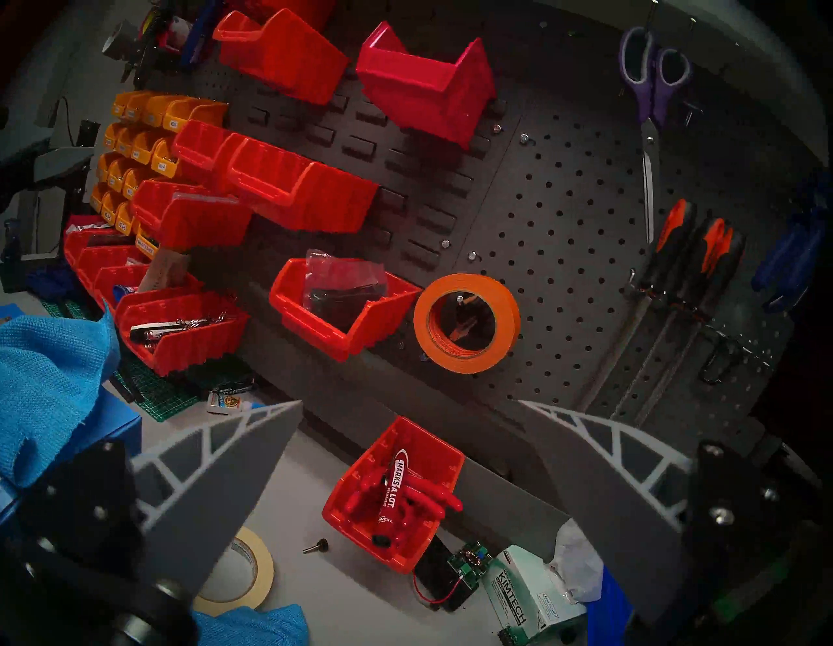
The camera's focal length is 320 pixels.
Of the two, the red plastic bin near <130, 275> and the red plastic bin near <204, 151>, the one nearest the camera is the red plastic bin near <204, 151>.
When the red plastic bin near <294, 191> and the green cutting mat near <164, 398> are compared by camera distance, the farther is the green cutting mat.
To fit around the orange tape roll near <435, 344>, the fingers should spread 12 cm.
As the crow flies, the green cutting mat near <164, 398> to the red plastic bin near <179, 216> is 29 cm.
